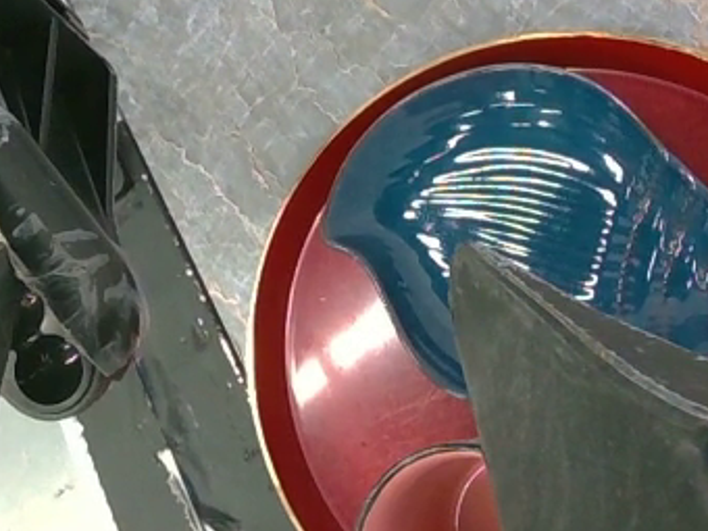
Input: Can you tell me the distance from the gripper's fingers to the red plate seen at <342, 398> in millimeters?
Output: 306 millimeters
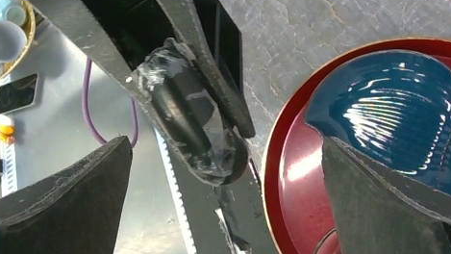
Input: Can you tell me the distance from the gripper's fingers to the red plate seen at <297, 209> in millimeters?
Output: 313 millimeters
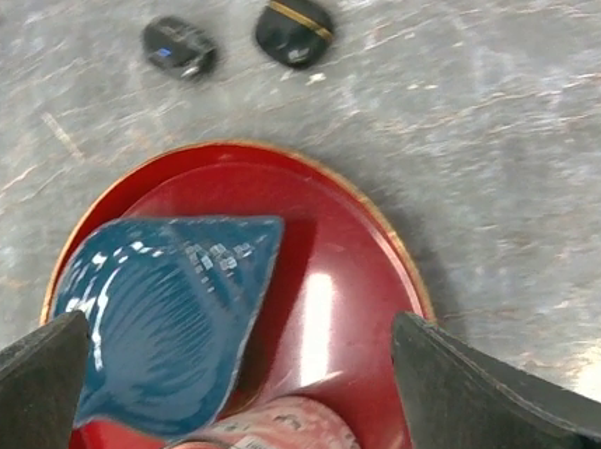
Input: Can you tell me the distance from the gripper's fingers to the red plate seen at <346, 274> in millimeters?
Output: 205 millimeters
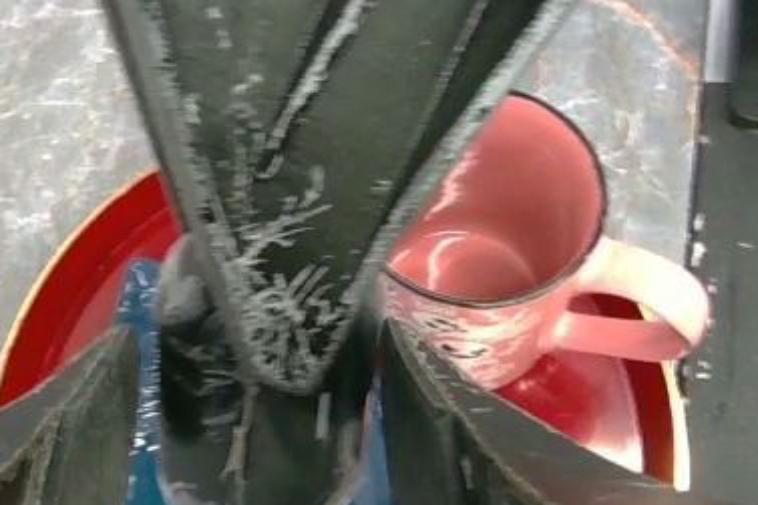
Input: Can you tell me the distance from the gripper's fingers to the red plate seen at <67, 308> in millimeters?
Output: 272 millimeters
